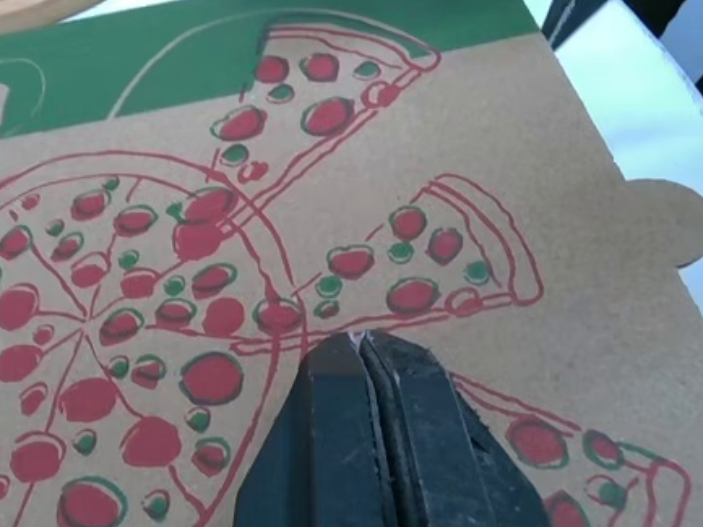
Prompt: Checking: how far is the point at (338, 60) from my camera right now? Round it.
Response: 6 in

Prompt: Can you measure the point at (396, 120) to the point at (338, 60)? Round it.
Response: 1 in

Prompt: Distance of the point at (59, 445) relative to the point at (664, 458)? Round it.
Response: 4 in

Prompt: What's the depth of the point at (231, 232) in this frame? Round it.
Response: 5 in

